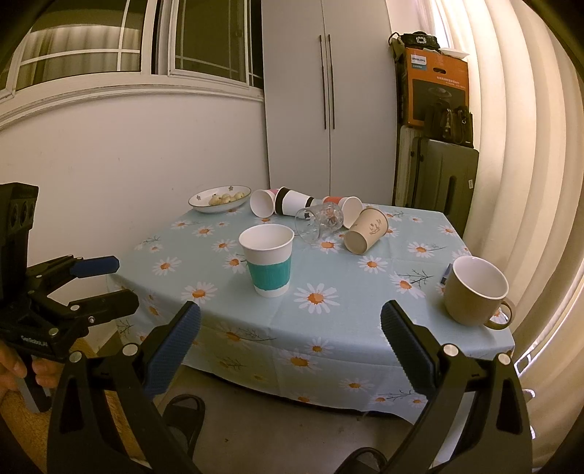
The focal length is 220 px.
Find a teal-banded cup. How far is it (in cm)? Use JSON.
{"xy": [266, 254], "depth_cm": 28.0}
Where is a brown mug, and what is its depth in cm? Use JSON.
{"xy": [477, 282], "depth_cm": 25.1}
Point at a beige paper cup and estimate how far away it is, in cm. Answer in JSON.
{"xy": [369, 226], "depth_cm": 40.3}
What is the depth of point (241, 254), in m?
0.436
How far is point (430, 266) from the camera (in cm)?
36.2
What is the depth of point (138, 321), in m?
0.405
